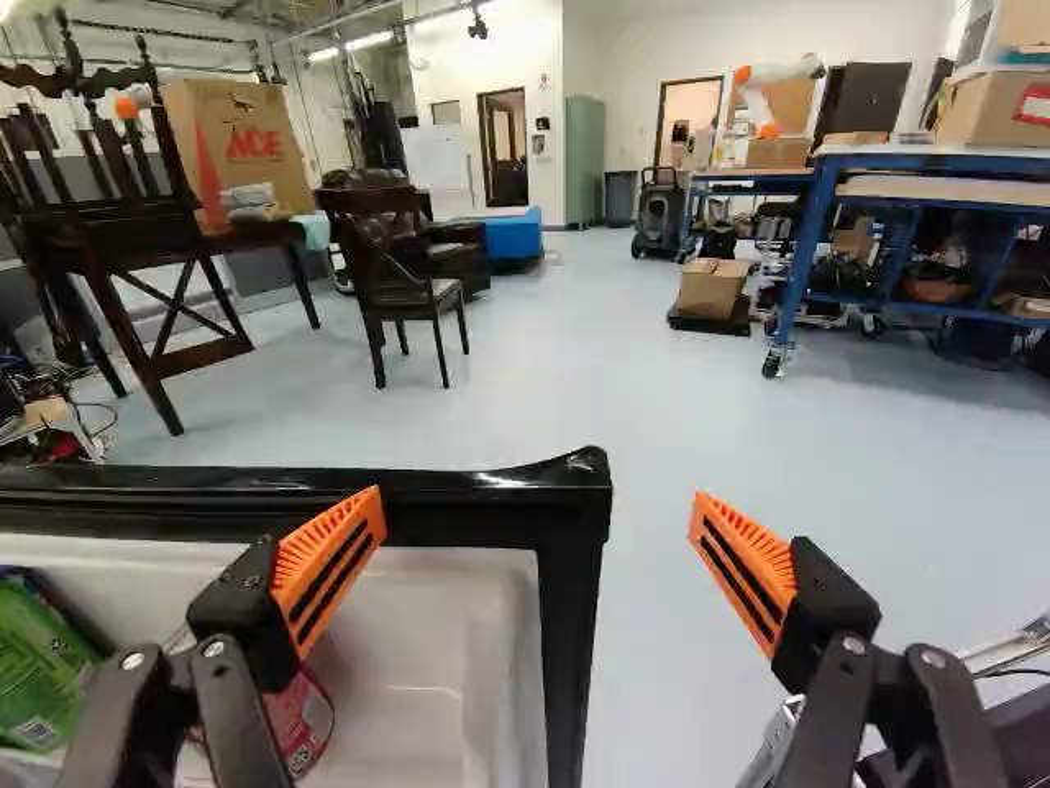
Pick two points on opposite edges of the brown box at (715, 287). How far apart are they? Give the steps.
Real span: about 37.9 cm
Opposite edges: (681, 281), (739, 292)
Span in pixels = sqrt((739 - 681)^2 + (292 - 281)^2) = 59 px
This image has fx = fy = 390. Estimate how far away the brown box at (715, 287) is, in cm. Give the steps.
Depth = focal length * real span / span in pixels = 390 * 37.9 / 59 = 250.5 cm
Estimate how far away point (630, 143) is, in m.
6.574
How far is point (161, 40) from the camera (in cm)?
496.9
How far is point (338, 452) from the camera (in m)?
1.552
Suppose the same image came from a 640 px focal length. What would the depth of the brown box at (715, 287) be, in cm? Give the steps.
Depth = focal length * real span / span in pixels = 640 * 37.9 / 59 = 411.1 cm
